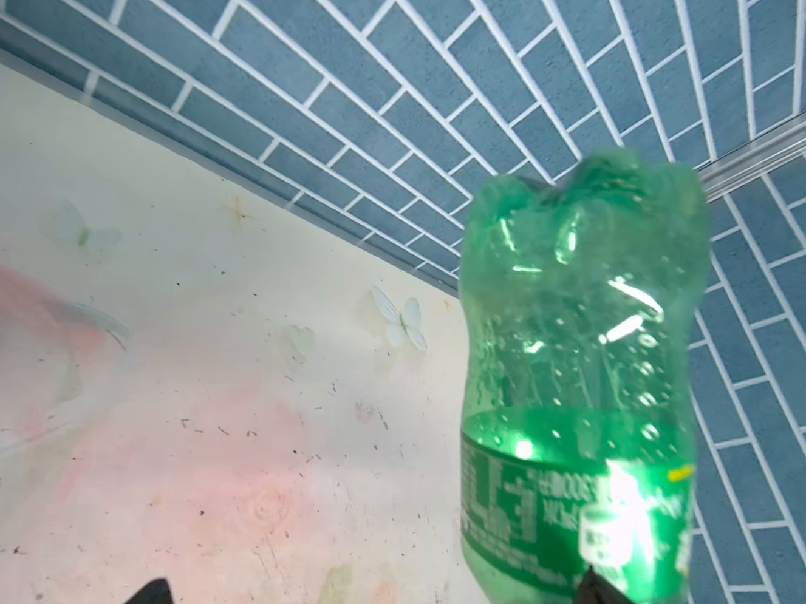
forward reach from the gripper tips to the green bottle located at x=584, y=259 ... 5 centimetres.
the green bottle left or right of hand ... Right.
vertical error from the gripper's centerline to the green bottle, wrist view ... Up by 6 centimetres.
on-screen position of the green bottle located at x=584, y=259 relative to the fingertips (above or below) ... Above.
